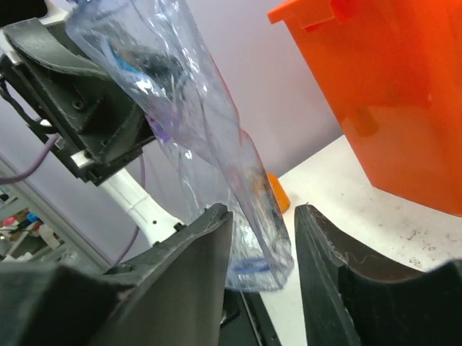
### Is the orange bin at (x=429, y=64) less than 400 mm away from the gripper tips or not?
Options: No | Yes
Yes

